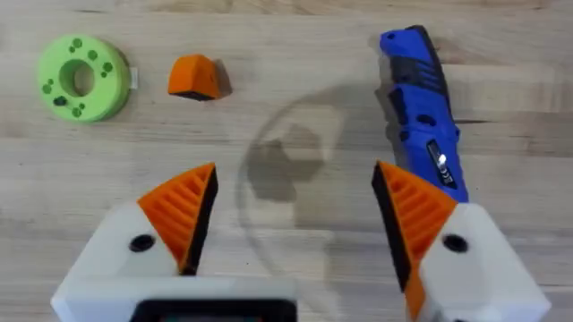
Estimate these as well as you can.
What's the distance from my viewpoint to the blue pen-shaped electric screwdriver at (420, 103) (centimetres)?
It's 30.2 centimetres away.
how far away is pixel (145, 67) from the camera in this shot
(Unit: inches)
Somewhere near 13.7 inches.
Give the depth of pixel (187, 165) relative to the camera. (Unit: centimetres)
I'd say 35.6 centimetres.
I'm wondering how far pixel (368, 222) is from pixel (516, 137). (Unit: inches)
The distance is about 6.9 inches.
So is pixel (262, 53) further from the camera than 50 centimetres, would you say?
no
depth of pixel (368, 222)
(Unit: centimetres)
It's roughly 35.2 centimetres from the lens.
